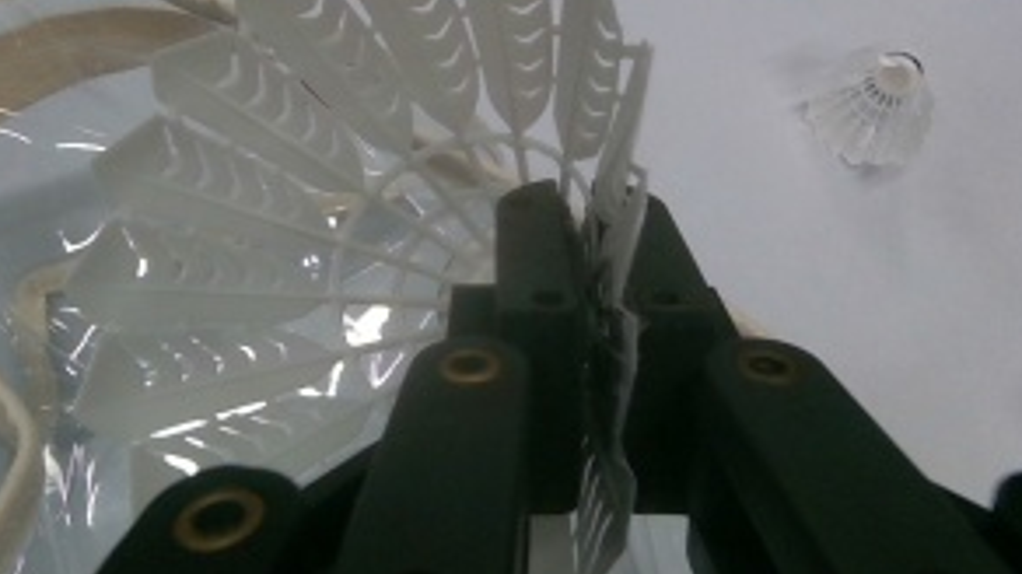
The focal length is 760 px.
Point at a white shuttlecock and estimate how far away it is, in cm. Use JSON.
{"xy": [869, 117], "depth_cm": 43.5}
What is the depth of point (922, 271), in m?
0.407
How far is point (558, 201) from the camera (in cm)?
12.7
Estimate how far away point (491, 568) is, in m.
0.050
